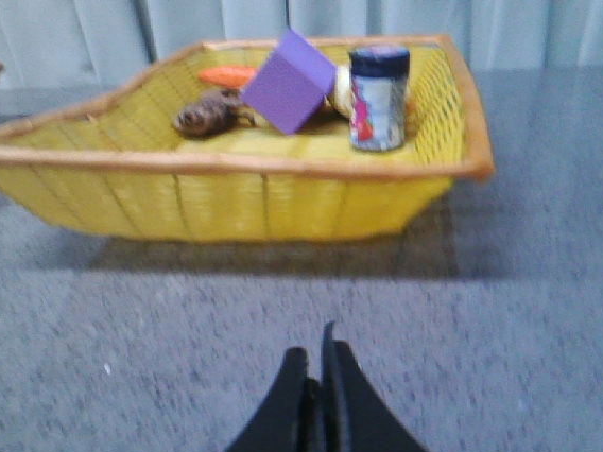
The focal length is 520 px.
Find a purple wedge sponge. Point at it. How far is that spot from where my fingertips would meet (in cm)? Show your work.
Where the fingertips would meet: at (322, 385), depth ~ 11.7 cm
Purple wedge sponge: at (294, 80), depth ~ 45.4 cm
Ahead = object depth - fingertip depth = 45.4 - 11.7 = 33.7 cm
Right of the fingertips ~ -1.5 cm
Down from the fingertips ~ -17.3 cm
Total distance = sqrt(ahead**2 + right**2 + down**2) = sqrt(33.7**2 + (-1.5)**2 + (-17.3)**2) = 37.9 cm
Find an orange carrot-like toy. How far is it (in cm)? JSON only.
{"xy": [230, 76], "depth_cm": 54.0}
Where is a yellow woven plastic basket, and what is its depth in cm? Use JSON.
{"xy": [103, 167], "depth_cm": 26.1}
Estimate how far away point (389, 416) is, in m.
0.083
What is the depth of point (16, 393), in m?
0.234
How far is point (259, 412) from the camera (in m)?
0.086
